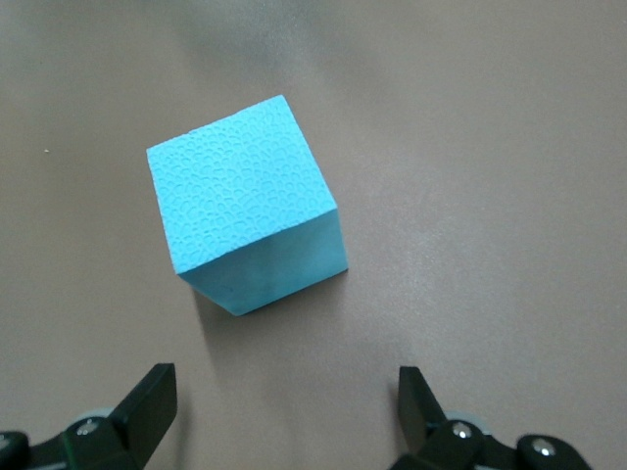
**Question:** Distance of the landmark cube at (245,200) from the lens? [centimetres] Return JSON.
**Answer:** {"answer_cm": 13.9}

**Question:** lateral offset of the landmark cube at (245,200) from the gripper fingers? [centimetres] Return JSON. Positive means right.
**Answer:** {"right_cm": -1.5}

